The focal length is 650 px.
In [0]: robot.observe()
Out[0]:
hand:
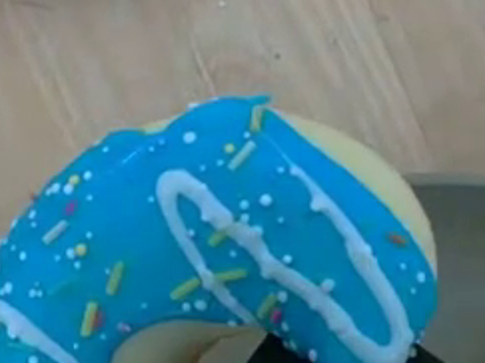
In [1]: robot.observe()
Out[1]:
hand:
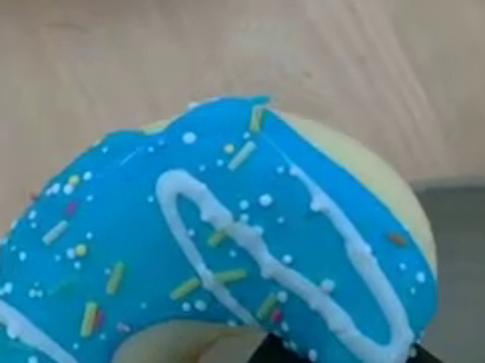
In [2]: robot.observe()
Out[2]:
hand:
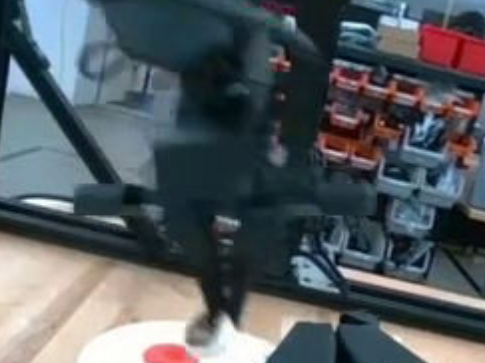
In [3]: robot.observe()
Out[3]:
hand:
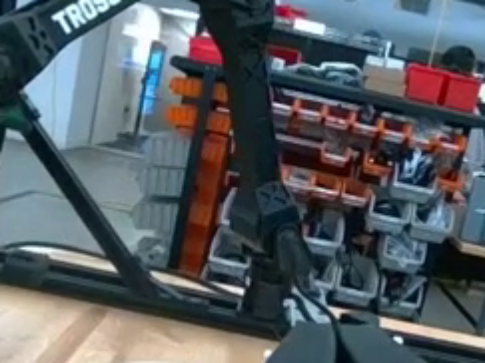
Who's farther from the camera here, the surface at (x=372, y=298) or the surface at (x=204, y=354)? the surface at (x=372, y=298)
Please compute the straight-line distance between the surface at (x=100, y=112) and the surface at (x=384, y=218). ~3.245 m
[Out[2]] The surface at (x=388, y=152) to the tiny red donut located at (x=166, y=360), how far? ~1.806 m
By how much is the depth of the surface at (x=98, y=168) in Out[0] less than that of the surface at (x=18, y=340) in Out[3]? 0.524 m
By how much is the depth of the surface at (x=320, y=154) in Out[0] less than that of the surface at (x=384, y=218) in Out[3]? 2.059 m
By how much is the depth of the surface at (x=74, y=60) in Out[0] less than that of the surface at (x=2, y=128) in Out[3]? 0.390 m
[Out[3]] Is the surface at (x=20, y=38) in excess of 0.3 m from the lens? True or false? true
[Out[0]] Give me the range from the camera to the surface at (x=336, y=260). ~0.079 m
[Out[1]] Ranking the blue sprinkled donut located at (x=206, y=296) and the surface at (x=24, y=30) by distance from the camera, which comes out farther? the surface at (x=24, y=30)
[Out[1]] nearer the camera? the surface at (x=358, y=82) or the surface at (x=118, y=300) the surface at (x=118, y=300)
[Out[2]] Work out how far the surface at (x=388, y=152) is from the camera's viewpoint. ~2.194 m
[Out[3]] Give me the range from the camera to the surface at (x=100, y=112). ~4.932 m
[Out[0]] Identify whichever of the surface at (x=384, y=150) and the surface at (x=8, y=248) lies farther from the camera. the surface at (x=384, y=150)
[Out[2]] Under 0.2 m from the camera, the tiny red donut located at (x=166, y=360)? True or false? false
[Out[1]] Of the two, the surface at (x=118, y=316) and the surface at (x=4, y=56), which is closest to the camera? the surface at (x=118, y=316)
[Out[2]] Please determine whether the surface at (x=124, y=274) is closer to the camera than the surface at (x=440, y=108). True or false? true
